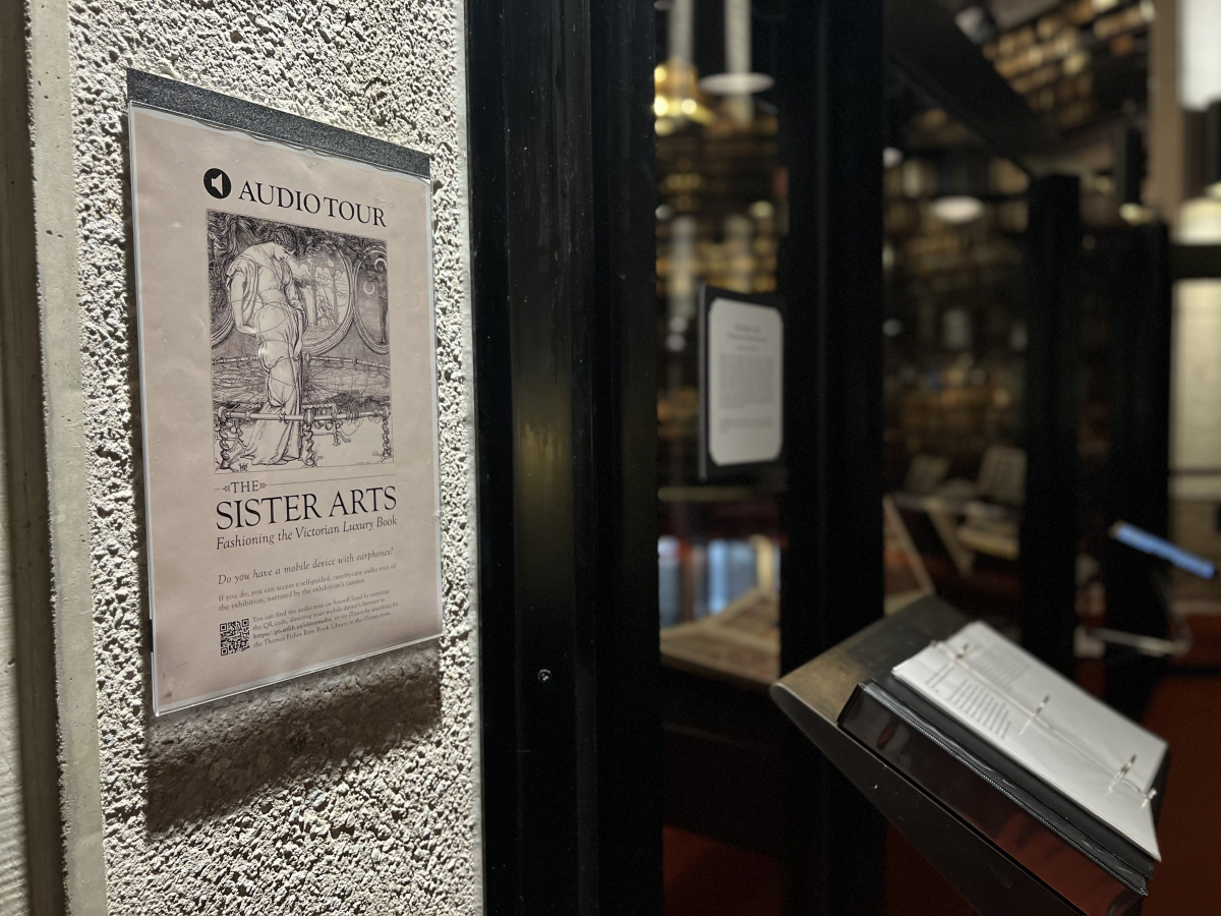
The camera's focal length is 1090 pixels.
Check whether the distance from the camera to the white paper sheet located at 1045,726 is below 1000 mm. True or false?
true
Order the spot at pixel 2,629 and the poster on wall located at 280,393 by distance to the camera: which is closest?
spot at pixel 2,629
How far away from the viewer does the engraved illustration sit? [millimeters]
554
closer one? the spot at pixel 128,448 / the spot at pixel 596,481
spot at pixel 128,448
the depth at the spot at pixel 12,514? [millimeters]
460
